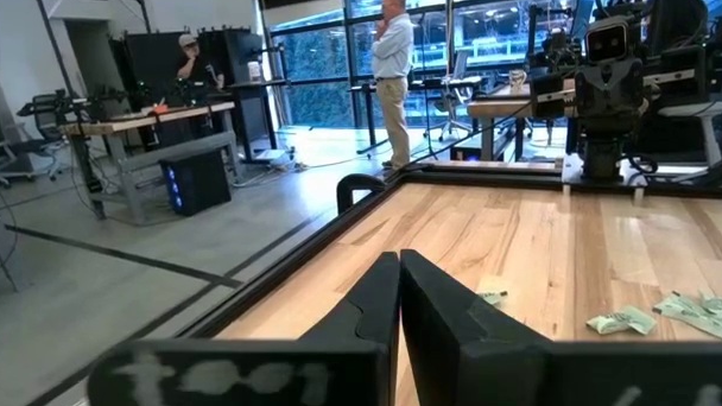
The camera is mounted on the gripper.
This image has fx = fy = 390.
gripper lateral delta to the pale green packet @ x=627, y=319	Right: 9 in
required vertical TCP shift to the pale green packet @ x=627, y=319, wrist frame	Down: 7 in
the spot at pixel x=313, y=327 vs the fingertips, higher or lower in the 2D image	Lower
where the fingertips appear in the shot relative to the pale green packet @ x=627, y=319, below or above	Above
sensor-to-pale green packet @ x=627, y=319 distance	14 in
